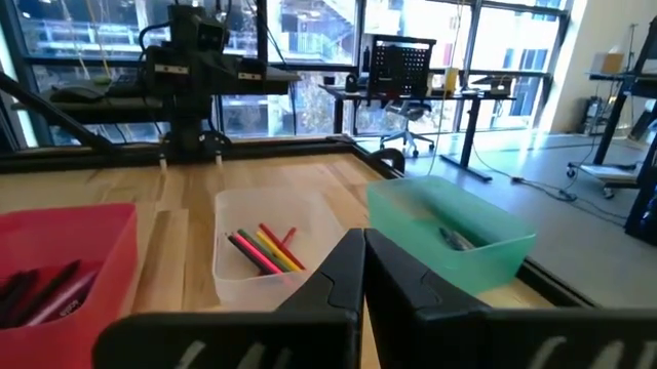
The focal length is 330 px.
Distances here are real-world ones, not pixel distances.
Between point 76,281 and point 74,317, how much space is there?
14.8 centimetres

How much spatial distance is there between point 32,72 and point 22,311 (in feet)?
11.775

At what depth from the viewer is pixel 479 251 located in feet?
1.075

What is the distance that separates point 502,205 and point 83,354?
2.900m

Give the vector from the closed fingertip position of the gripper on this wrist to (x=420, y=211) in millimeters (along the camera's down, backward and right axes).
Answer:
(24, -411, 123)

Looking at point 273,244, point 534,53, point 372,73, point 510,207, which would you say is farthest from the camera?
point 534,53

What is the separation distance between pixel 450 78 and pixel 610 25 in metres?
3.523

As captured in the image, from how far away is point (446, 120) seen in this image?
4.273 meters

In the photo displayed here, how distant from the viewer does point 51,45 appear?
281.1 cm

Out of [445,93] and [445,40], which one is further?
[445,40]

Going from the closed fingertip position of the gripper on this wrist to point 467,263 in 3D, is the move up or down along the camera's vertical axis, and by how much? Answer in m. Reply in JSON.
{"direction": "down", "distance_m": 0.060}

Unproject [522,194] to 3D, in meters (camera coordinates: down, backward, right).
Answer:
(0.084, -2.912, 1.648)

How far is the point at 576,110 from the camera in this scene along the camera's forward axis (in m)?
4.926

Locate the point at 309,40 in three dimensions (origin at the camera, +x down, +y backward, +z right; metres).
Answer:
(-1.508, -3.462, -0.264)

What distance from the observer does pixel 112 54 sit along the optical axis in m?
2.925

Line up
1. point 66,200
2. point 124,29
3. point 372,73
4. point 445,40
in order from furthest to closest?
point 445,40, point 124,29, point 372,73, point 66,200

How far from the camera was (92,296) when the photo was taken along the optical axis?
0.244 meters

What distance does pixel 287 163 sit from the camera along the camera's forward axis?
0.736 meters

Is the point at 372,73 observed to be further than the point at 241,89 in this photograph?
Yes

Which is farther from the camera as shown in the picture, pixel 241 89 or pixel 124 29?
pixel 124 29

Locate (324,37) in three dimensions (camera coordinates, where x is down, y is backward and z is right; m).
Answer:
(-1.554, -3.493, -0.104)

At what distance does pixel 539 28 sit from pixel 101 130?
17.656 ft

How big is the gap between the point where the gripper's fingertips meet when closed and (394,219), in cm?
31.0

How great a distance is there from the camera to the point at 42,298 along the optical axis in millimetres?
311

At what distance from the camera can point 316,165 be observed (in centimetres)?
73.9

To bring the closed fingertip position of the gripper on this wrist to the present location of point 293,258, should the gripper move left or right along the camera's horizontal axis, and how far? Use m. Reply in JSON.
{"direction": "left", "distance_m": 0.059}

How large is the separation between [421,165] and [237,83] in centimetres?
315.5
